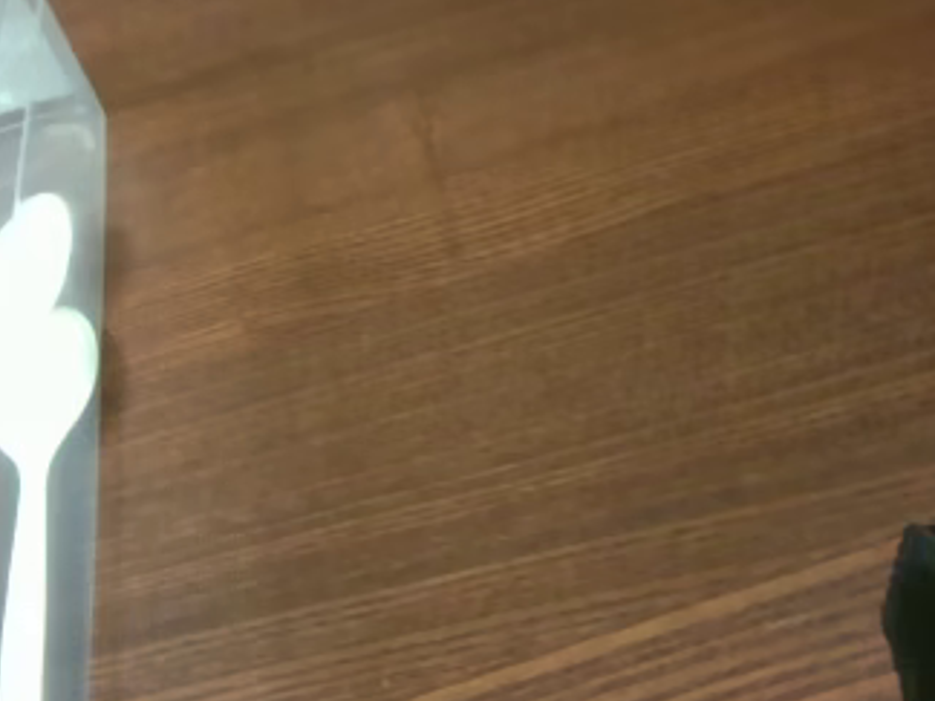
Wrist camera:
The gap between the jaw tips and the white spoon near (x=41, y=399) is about 22.5 cm.
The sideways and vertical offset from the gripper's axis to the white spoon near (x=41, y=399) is 12.0 cm left and 9.6 cm down.
